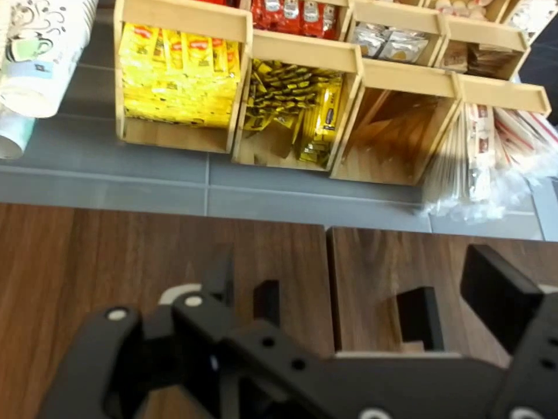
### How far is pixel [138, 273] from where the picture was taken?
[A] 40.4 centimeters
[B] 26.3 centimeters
B

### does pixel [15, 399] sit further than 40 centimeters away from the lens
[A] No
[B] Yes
A

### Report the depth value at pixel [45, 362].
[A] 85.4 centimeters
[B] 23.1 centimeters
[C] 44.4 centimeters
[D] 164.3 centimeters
B

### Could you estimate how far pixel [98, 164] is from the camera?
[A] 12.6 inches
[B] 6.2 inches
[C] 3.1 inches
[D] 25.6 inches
D

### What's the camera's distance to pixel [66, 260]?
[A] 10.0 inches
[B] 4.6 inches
A

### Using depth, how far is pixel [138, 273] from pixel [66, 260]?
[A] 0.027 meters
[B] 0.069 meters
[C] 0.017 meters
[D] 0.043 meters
D

